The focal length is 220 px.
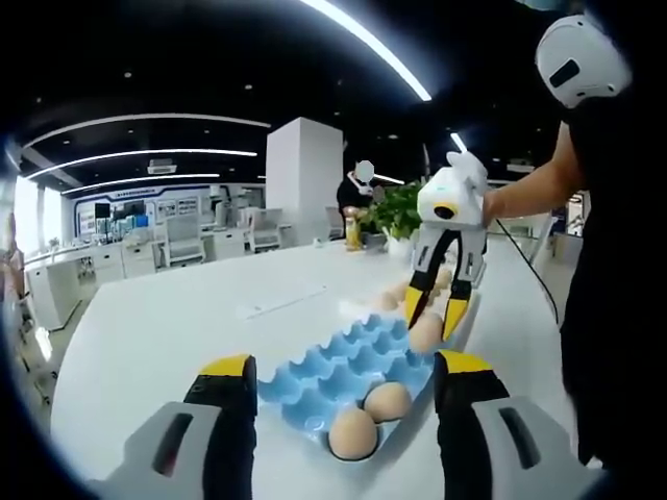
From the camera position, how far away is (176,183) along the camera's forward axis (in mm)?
4155

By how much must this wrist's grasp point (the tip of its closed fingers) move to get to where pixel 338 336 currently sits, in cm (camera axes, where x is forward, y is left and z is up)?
(17.1, 0.1, -6.5)

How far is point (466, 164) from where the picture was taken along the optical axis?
199 mm

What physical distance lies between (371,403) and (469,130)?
4.427 metres

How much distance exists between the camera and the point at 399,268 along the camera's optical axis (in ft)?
2.587

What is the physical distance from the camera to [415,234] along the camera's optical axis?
35.57 inches

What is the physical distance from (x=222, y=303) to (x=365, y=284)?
0.383 metres

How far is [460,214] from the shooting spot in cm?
20.6

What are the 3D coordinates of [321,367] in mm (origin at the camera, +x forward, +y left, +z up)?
(245, 23, -137)

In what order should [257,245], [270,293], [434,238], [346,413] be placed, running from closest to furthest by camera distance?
[346,413] < [434,238] < [270,293] < [257,245]

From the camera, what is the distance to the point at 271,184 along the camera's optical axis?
356.4cm

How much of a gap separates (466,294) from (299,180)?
319.1 centimetres

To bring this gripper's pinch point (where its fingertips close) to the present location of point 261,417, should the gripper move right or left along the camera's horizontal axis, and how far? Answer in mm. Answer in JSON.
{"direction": "left", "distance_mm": 82}

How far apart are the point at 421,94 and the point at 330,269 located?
234.1cm

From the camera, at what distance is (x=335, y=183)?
11.608ft

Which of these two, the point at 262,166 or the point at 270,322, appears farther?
the point at 262,166

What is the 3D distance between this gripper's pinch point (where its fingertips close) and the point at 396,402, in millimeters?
104

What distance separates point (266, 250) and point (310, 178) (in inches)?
50.24

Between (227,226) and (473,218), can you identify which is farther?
(227,226)

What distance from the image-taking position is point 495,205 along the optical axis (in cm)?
23.9

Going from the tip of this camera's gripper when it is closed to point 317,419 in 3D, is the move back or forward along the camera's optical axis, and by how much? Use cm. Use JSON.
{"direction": "forward", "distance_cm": 4.3}

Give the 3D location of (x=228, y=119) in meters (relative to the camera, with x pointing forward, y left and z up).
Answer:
(2.936, 1.943, 2.352)

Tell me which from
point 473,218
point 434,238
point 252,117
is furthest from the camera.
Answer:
point 252,117

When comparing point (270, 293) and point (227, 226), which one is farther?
point (227, 226)

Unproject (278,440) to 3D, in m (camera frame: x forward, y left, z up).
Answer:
(0.150, 0.059, -0.178)

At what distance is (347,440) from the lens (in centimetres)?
12.5

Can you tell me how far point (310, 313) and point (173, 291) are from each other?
1.433 feet
